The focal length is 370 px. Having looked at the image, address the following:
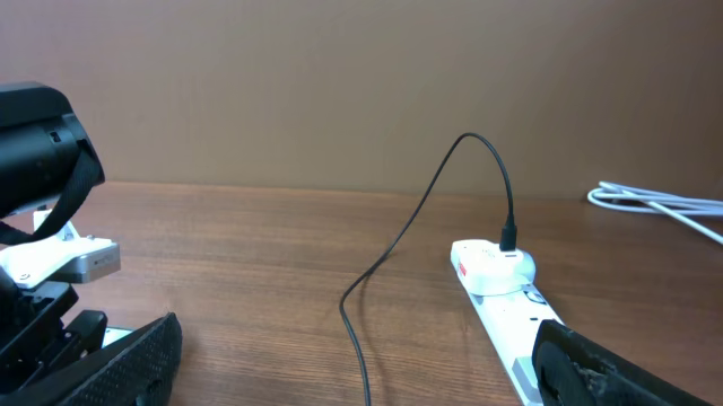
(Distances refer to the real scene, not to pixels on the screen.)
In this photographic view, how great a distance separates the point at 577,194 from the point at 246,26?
0.603 meters

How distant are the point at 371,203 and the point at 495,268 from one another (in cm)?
28.4

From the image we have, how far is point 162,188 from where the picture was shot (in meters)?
0.662

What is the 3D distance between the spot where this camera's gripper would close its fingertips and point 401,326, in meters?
0.273

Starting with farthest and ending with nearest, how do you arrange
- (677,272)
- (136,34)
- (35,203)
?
(136,34) > (677,272) > (35,203)

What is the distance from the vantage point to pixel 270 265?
17.49 inches

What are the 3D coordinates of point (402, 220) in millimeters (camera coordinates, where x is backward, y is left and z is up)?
(-546, -67, -27)

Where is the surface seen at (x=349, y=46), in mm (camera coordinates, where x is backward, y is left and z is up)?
(-554, 13, 236)

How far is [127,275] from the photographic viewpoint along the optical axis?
16.79 inches

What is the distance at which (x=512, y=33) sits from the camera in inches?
20.57

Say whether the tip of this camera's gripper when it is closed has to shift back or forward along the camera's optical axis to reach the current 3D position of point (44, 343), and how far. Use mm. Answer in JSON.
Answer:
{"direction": "forward", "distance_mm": 129}

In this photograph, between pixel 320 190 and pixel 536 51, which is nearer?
pixel 536 51

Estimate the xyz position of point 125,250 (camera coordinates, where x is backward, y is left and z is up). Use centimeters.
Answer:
(-47.5, 30.3, -6.4)

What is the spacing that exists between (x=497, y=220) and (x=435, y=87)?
0.736ft

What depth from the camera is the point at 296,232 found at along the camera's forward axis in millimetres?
516

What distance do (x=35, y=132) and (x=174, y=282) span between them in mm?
249

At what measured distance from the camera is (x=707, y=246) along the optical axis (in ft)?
1.574

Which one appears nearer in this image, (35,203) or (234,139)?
(35,203)

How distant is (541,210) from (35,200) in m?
0.602

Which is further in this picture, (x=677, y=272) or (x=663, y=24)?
(x=663, y=24)

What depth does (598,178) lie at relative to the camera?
1.976 ft

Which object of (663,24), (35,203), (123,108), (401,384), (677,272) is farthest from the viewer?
(123,108)

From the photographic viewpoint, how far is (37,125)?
0.206 m

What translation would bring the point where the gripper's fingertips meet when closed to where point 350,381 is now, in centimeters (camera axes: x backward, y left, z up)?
(-20.2, 0.6, -11.1)

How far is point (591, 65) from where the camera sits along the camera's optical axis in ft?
1.739

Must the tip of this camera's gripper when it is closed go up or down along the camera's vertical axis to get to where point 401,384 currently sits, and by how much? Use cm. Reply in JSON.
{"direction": "down", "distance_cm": 11.2}

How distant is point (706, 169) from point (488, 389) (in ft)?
1.873
